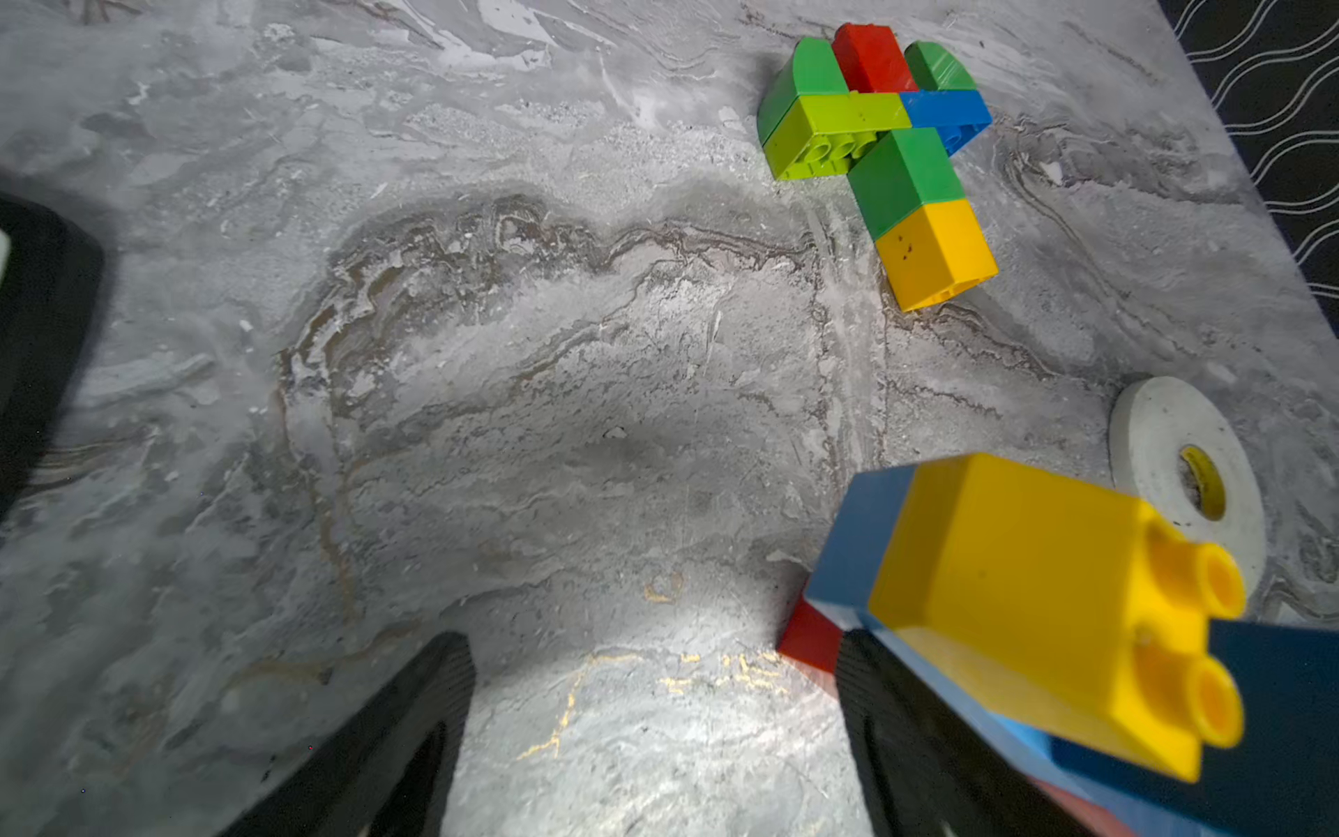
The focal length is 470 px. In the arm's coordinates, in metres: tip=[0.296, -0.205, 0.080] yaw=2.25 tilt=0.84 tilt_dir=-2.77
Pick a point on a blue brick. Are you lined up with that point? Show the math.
Blue brick: at (950, 111)
Spot straight below the gripper: (594, 622)
Gap right in the image: about 0.171 m
Gap up in the image: about 0.226 m
Image right, in the arm's axes = (cos(yaw), sin(yaw)) = (cos(2.25), sin(2.25)) = (-0.628, 0.778)
Image up, in the arm's axes = (-sin(yaw), cos(yaw)) = (-0.778, -0.628)
Move = gap right * image right + gap up * image up = 0.171 * (-0.628, 0.778) + 0.226 * (-0.778, -0.628) = (-0.283, -0.009) m
Target = tip + move = (0.296, -0.205) + (-0.283, -0.009) = (0.013, -0.214) m
Distance to move = sqrt((-0.283)^2 + (-0.009)^2) = 0.283 m
Lined up (within 0.02 m)? 0.283 >= 0.02, so no
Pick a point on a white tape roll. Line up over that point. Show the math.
White tape roll: at (1174, 440)
Spot straight below the gripper: (594, 622)
Gap right in the image: about 0.339 m
Gap up in the image: about 0.081 m
Image right, in the arm's axes = (cos(yaw), sin(yaw)) = (cos(2.25), sin(2.25)) = (-0.628, 0.778)
Image up, in the arm's axes = (-sin(yaw), cos(yaw)) = (-0.778, -0.628)
Move = gap right * image right + gap up * image up = 0.339 * (-0.628, 0.778) + 0.081 * (-0.778, -0.628) = (-0.276, 0.213) m
Target = tip + move = (0.296, -0.205) + (-0.276, 0.213) = (0.020, 0.008) m
Distance to move = sqrt((-0.276)^2 + 0.213^2) = 0.349 m
Lined up already (within 0.02 m)? 0.349 >= 0.02, so no
